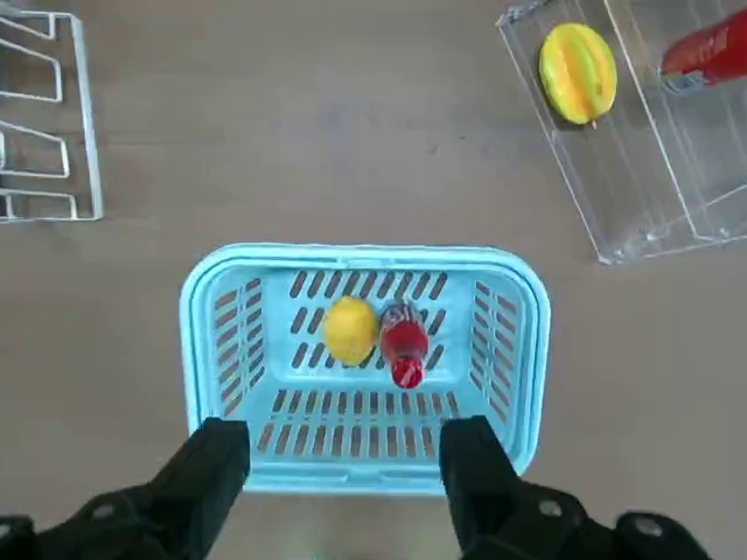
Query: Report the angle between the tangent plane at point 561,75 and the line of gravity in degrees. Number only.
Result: 68
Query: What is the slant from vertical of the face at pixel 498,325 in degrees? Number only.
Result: 6
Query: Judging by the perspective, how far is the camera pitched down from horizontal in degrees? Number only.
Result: 79
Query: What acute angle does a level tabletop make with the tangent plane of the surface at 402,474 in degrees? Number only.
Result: 67
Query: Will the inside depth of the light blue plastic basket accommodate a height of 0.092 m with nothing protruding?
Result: Yes.
